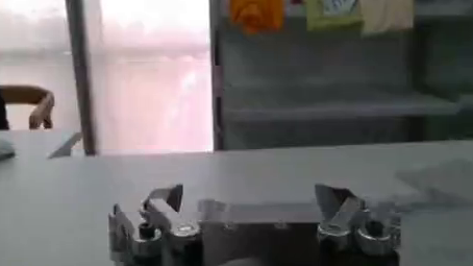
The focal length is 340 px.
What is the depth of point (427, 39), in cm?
148.1
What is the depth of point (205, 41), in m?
1.734
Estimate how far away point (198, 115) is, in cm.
183.3
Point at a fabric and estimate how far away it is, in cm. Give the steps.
Location: (256, 1)
Endpoints: (230, 9), (283, 9)
Apparent span = 283 - 230 = 53 px
Physical span ≈ 17.7 cm
Depth = focal length × physical span / apparent span = 340 × 17.7 / 53 = 113.5 cm
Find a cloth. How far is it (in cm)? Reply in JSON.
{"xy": [387, 1], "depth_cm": 116.5}
